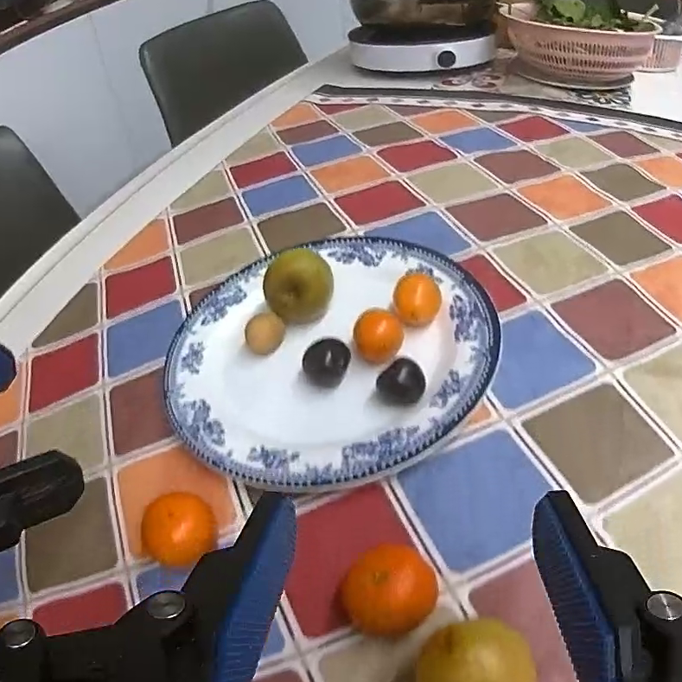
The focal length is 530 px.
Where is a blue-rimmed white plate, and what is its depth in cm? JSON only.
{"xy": [245, 413], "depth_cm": 30.8}
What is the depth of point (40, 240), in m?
0.733
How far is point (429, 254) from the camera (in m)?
0.387
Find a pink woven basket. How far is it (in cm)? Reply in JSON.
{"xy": [557, 50], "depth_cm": 62.4}
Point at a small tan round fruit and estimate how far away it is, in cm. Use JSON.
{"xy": [475, 671], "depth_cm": 16.6}
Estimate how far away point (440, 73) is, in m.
0.764
